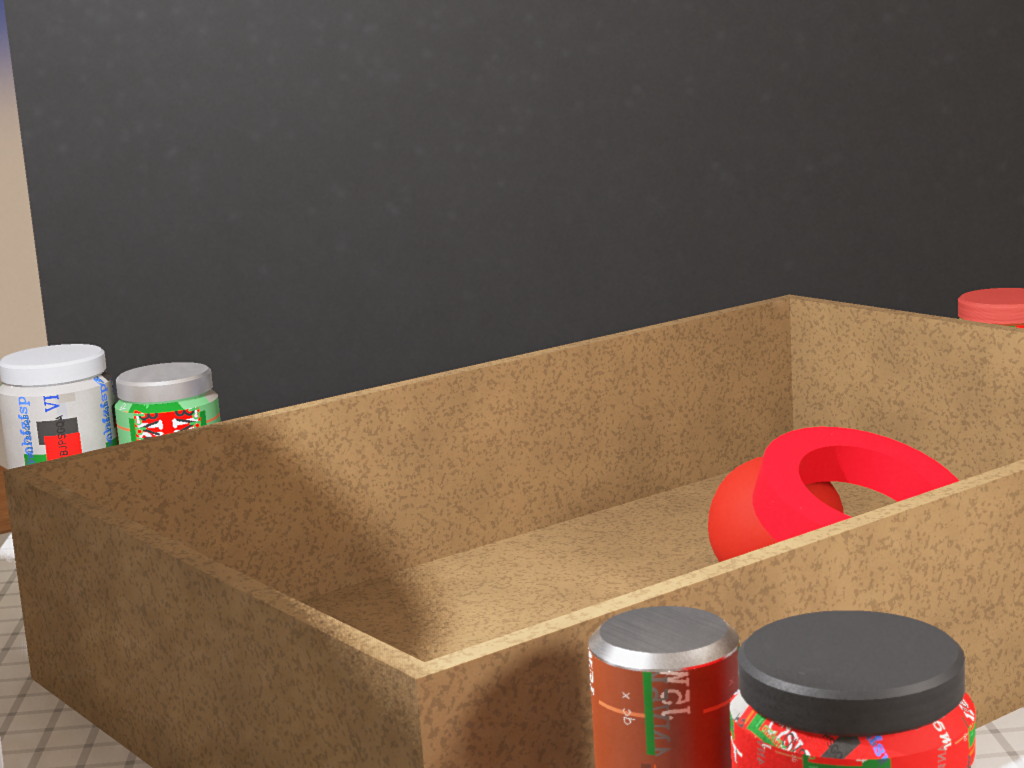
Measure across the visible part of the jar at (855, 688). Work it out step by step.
Real span ≈ 7.0 cm
Edge pixels: (739, 688), (964, 688)
Span in the image = 964 − 739 = 225 px
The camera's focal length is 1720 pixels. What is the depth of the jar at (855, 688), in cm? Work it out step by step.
Distance from the camera = focal length × real span ÷ span in the image = 1720 × 7.0 ÷ 225 = 53.5 cm
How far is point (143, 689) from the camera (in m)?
0.824
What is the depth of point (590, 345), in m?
1.149
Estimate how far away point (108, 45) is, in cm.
139.2
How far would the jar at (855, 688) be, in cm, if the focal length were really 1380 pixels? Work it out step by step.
Distance from the camera = focal length × real span ÷ span in the image = 1380 × 7.0 ÷ 225 = 42.9 cm
